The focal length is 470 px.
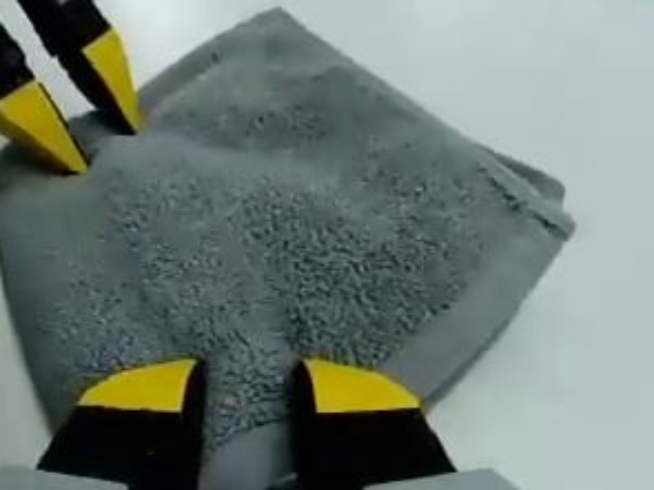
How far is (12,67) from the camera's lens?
143mm

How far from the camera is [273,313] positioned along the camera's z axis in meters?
0.13

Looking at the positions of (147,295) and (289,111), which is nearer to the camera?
(147,295)

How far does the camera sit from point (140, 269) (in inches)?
5.58

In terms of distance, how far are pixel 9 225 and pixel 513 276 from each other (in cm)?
18.0

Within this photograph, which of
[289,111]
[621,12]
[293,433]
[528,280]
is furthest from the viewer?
[621,12]

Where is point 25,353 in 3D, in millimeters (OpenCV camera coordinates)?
(-96, 41, 129)

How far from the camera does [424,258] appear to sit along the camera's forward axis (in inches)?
5.55

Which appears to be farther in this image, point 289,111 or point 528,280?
point 289,111

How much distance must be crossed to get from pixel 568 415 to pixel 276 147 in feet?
0.48

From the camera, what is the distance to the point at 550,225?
0.468ft

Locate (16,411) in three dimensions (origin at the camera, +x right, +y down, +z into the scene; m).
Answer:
(-0.102, 0.064, 0.130)

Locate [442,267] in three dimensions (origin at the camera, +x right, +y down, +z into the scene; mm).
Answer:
(35, 7, 139)

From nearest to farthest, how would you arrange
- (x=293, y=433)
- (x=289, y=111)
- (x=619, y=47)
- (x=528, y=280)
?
(x=293, y=433) < (x=528, y=280) < (x=289, y=111) < (x=619, y=47)

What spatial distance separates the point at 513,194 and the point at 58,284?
155mm

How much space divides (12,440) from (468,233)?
164mm

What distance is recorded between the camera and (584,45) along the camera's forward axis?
0.973 ft

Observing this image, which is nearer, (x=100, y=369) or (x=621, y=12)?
(x=100, y=369)

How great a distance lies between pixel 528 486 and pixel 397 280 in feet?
0.27

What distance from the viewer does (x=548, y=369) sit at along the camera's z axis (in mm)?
150

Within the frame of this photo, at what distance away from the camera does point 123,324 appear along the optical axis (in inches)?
5.17

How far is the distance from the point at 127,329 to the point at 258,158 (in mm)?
78

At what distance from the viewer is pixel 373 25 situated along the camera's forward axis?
11.73 inches
